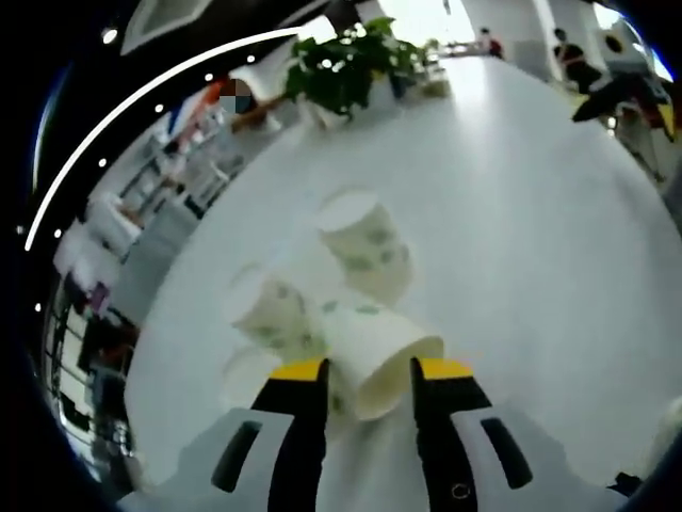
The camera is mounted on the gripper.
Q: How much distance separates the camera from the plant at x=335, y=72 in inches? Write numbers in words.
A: Fifteen inches
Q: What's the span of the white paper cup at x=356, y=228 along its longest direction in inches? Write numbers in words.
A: Four inches
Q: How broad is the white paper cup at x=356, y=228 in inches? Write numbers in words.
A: Two inches
